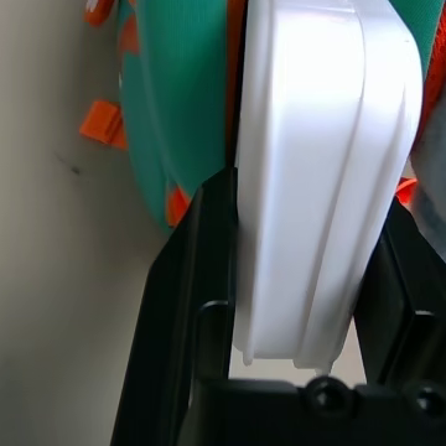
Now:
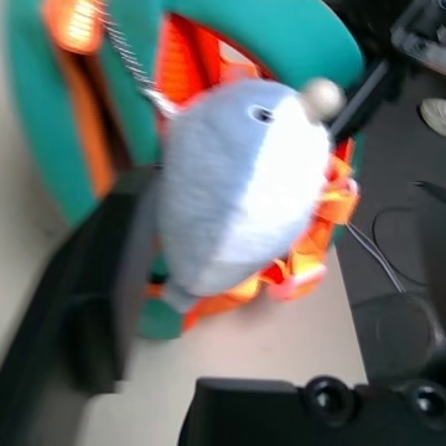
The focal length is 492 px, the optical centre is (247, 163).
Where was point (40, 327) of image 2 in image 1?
on the gripper
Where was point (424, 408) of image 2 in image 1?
on the gripper
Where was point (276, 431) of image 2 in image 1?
on the gripper
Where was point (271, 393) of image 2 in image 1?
on the gripper
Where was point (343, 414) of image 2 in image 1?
on the gripper
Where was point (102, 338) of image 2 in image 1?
on the gripper
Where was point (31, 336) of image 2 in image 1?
on the gripper
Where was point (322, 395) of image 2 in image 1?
on the gripper
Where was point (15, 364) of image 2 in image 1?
on the gripper
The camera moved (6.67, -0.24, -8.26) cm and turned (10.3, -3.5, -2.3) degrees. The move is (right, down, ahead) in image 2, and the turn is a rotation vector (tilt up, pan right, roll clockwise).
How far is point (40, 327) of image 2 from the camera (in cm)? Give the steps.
In image 1: it moves with the camera, so can't triangulate
Depth by eye ≈ 7.4 cm
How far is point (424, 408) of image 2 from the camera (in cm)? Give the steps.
In image 1: it moves with the camera, so can't triangulate
Depth by eye ≈ 6.3 cm
